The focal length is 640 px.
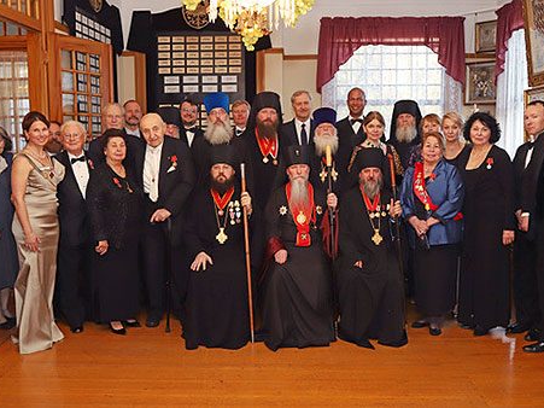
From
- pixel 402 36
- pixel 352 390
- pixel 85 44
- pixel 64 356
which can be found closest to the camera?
pixel 352 390

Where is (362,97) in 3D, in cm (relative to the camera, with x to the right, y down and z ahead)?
(87, -103, 616)

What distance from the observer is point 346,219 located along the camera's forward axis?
496 centimetres

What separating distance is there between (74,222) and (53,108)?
160cm

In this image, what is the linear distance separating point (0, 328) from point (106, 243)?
3.94 feet

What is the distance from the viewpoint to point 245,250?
16.3 ft

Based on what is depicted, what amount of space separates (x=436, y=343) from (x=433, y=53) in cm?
487

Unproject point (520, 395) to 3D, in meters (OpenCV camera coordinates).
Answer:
(1.46, 1.12, 3.74)

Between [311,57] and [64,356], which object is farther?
[311,57]

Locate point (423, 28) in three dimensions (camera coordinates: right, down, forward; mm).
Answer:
(1944, -2244, 8167)

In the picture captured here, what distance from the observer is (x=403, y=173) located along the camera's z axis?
5615 millimetres

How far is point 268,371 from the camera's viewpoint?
13.7 ft

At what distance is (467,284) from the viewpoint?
5.00 m

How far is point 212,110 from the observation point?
551cm

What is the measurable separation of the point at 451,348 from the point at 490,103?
4596 mm

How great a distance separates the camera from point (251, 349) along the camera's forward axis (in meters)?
4.61

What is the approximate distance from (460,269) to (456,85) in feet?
13.0

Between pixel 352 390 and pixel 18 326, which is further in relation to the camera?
pixel 18 326

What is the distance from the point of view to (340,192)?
5.38m

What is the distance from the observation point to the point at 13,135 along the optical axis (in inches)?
303

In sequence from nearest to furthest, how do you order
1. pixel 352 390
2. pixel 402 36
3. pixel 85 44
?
pixel 352 390 < pixel 85 44 < pixel 402 36

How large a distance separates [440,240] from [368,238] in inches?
21.8

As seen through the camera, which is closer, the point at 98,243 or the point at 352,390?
the point at 352,390
